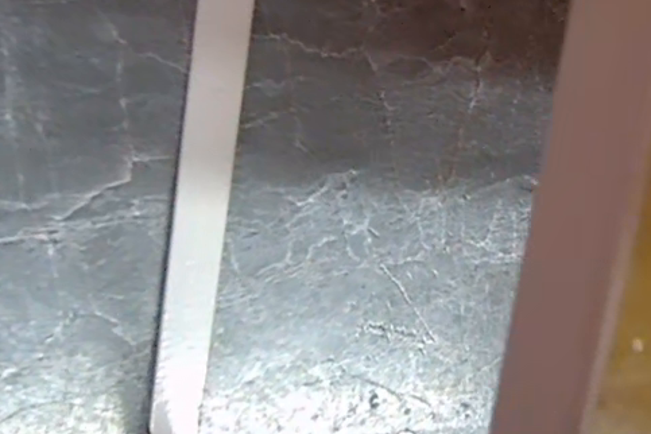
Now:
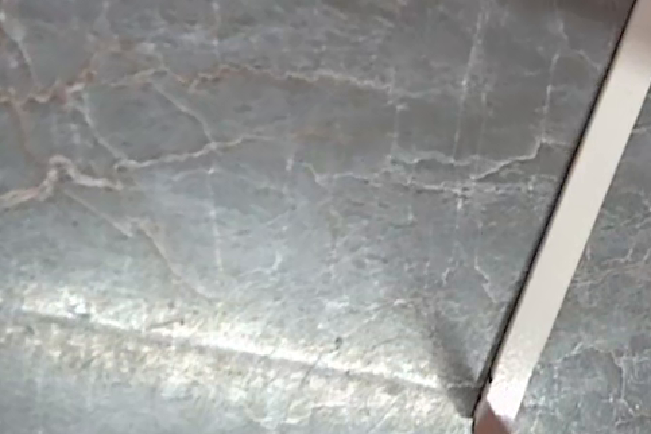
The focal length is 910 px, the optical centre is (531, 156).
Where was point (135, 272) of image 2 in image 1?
out of view
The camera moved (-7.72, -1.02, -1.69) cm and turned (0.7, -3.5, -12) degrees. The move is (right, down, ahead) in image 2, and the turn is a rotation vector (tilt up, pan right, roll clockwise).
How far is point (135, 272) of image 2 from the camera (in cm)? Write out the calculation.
In image 1: out of view, so can't triangulate
Depth by eye ≈ 19.7 cm
